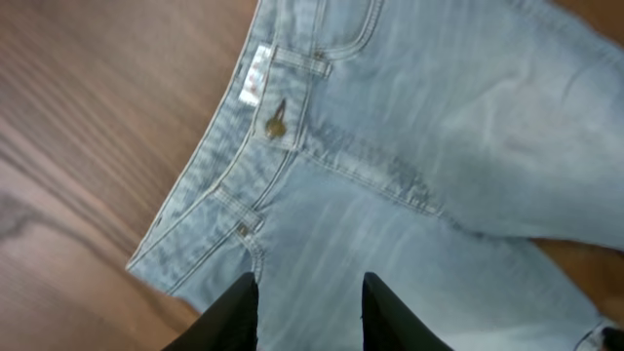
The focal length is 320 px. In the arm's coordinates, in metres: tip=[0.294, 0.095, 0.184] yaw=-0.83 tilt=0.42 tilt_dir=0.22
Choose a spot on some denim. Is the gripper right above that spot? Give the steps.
Denim: pixel (445, 156)
Where the gripper would land: (263, 193)
Offset right in the image: about 0.185 m
Offset up in the image: about 0.034 m
Image right, in the arm's axes = (cos(yaw), sin(yaw)) = (cos(-0.83), sin(-0.83)) = (0.675, -0.738)
Image up, in the arm's axes = (-sin(yaw), cos(yaw)) = (0.738, 0.675)
Move = offset right * image right + offset up * image up = 0.185 * (0.675, -0.738) + 0.034 * (0.738, 0.675) = (0.150, -0.114) m
Goal = tip + move = (0.294, 0.095) + (0.150, -0.114) = (0.444, -0.019) m
Distance to move = sqrt(0.150^2 + (-0.114)^2) = 0.188 m
Lined up (within 0.02 m)? 0.188 >= 0.02, so no
